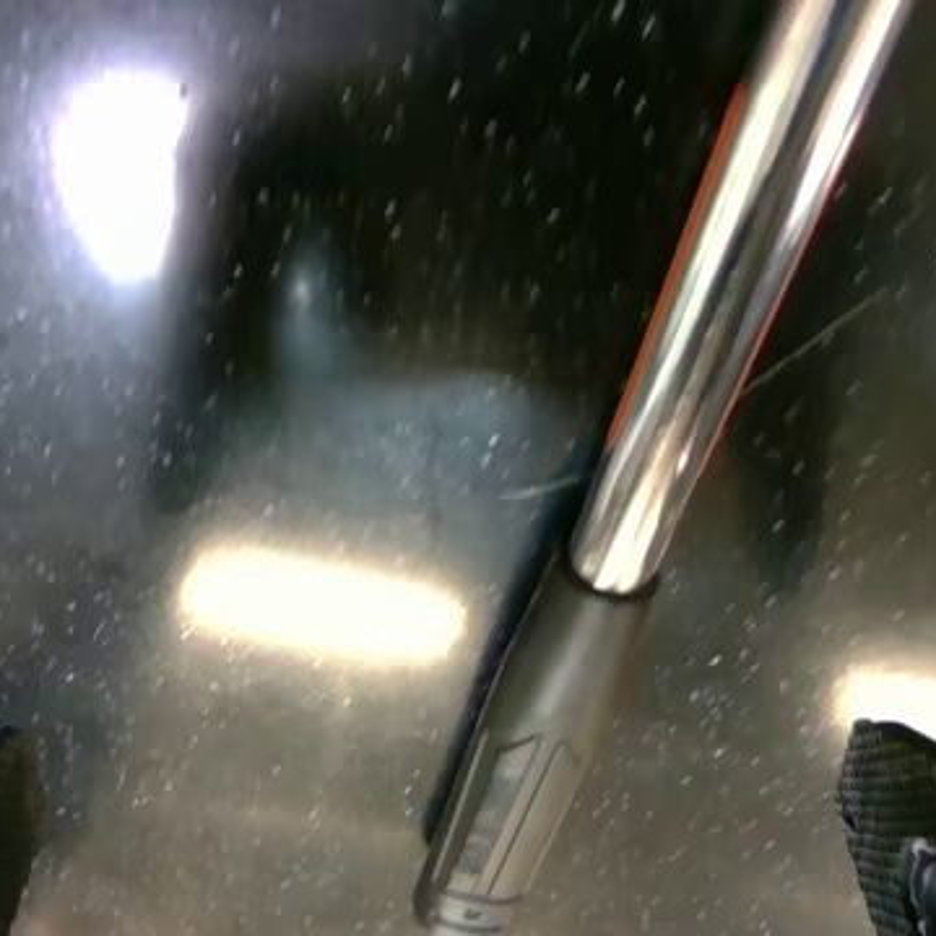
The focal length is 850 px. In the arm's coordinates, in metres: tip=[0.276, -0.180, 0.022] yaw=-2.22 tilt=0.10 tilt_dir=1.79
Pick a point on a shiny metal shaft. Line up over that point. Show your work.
Shiny metal shaft: pixel (825, 87)
Spot straight below the gripper: (455, 636)
Error right in the picture ≈ 0.030 m
Error up in the picture ≈ 0.069 m
Picture right, in the arm's axes = (cos(yaw), sin(yaw)) = (cos(-2.22), sin(-2.22)) = (-0.605, -0.797)
Picture up, in the arm's axes = (-sin(yaw), cos(yaw)) = (0.797, -0.605)
Move = error right × picture right + error up × picture up = 0.030 × (-0.605, -0.797) + 0.069 × (0.797, -0.605) = (0.037, -0.066) m
Goal = tip + move = (0.276, -0.180) + (0.037, -0.066) = (0.313, -0.246) m
Length of the move = √(0.037² + (-0.066)²) = 0.076 m
Already lined up (within 0.02 m)? 0.076 ≥ 0.02, so no
